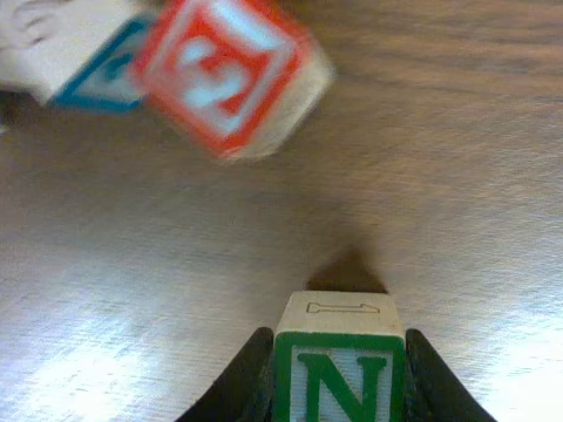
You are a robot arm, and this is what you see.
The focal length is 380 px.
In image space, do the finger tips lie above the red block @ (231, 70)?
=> No.
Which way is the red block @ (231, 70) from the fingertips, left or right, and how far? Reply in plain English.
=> Probably 2.2 centimeters left.
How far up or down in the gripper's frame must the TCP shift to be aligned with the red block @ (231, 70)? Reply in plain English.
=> Go 6.4 centimeters up.
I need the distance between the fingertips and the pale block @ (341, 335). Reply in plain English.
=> About 2.0 centimeters from the pale block @ (341, 335).
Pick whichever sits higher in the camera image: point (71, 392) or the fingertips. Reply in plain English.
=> In the camera image, the fingertips appear higher than point (71, 392).
